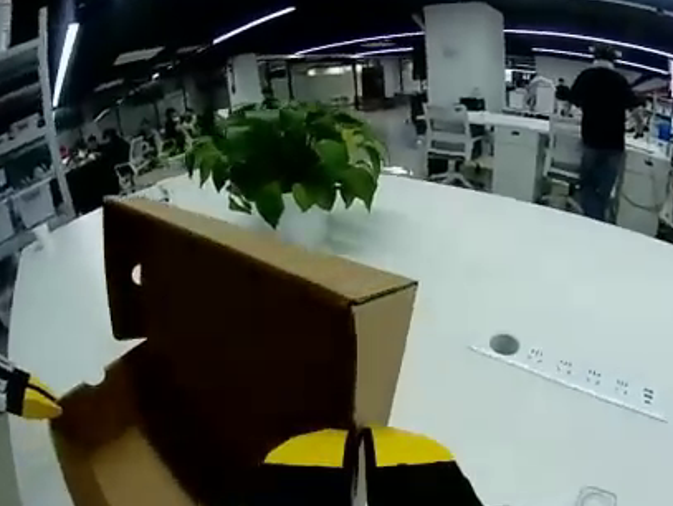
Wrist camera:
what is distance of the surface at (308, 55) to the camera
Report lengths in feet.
About 18.6ft
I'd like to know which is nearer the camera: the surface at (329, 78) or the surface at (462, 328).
The surface at (462, 328)
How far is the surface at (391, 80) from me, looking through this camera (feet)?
About 18.2ft
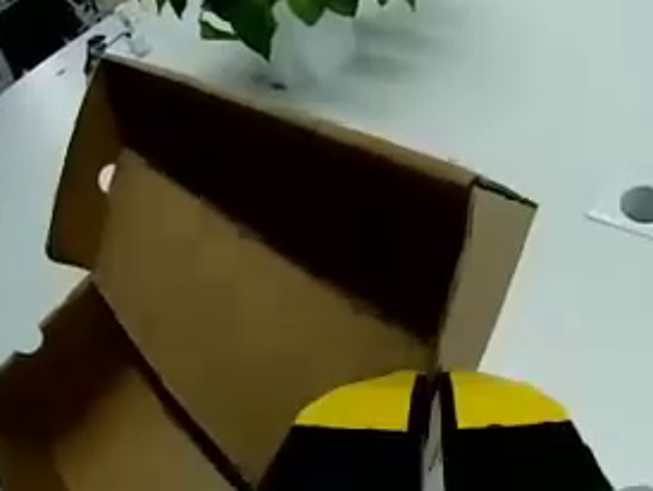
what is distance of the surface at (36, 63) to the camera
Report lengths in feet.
About 7.3ft
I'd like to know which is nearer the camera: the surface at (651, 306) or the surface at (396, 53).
The surface at (651, 306)
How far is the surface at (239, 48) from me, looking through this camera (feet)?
About 2.6ft
